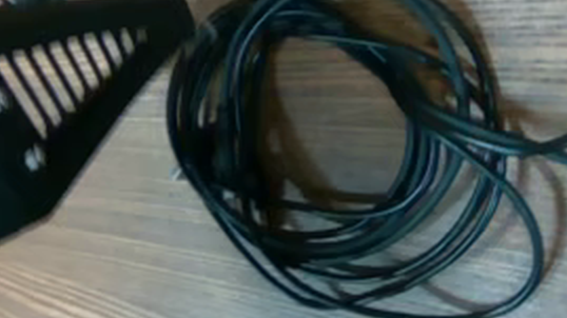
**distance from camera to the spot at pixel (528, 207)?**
Maybe 0.218 m.

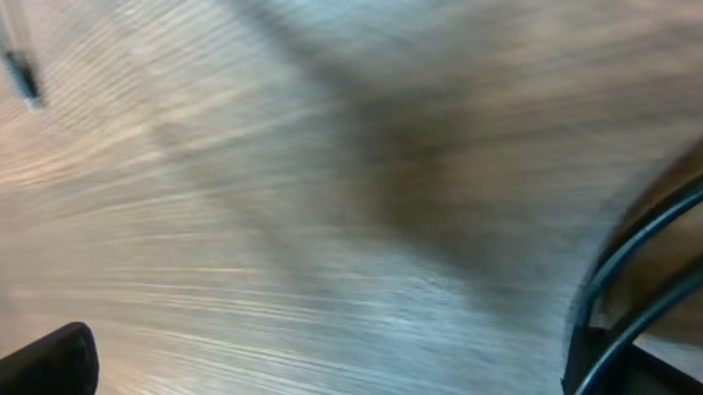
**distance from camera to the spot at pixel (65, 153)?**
Maybe 0.238 m.

